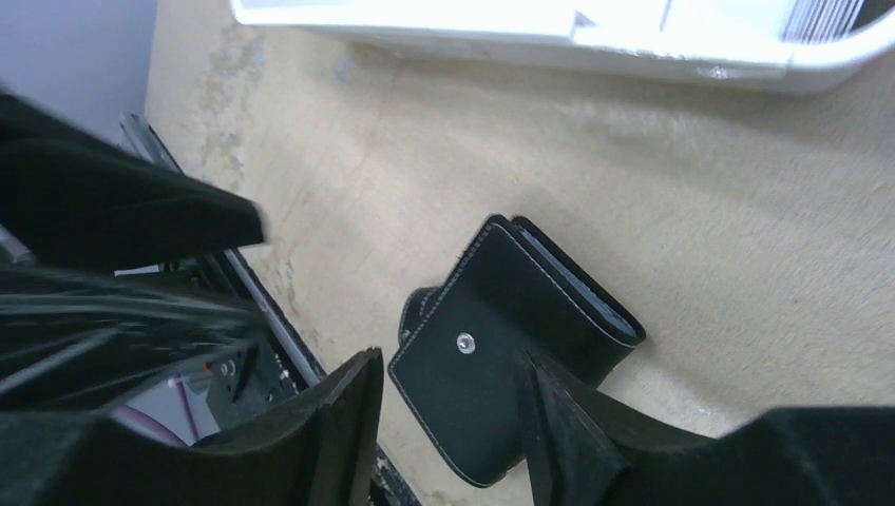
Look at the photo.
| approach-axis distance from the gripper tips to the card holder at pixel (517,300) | 3 cm |
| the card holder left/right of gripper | right |
